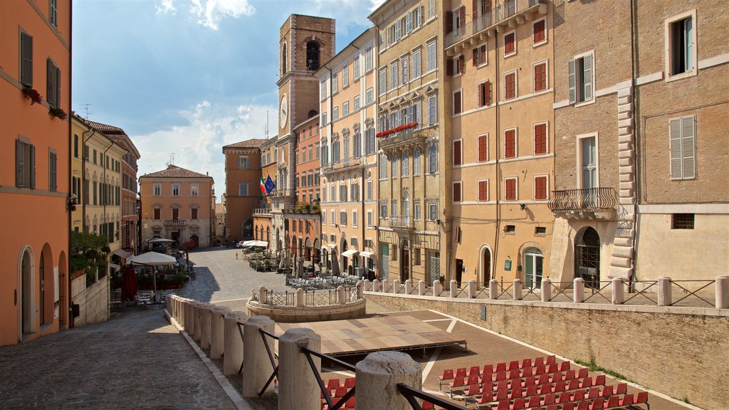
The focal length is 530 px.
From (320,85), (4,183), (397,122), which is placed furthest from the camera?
(320,85)

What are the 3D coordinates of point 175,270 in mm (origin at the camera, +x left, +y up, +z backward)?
(14643, -5102, -40781)

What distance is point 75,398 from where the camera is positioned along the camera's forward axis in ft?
23.8

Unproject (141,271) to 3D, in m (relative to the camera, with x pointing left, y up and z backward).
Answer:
(16.02, -4.78, -37.78)

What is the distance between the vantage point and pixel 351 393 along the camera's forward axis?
4.29 meters

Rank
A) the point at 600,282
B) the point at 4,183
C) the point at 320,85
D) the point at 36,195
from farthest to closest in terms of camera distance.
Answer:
the point at 320,85
the point at 600,282
the point at 36,195
the point at 4,183

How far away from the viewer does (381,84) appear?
125ft

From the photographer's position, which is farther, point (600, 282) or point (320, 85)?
point (320, 85)

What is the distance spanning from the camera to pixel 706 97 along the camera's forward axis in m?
17.3

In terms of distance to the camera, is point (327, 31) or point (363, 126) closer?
point (363, 126)

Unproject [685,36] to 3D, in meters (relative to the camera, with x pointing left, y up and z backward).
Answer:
(-11.09, 5.81, -18.16)

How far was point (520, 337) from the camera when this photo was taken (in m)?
20.8

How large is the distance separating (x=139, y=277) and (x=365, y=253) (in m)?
15.9

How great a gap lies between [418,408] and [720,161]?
17868mm

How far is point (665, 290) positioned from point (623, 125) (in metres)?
7.07

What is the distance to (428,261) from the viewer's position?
32.1 m

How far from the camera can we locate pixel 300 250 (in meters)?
53.2

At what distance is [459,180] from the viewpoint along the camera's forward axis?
96.8ft

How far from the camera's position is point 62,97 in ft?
62.7

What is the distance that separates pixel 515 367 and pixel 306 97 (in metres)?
49.0

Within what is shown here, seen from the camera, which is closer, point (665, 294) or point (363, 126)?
point (665, 294)

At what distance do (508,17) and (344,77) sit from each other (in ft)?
71.6

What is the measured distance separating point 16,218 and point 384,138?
26.0 m
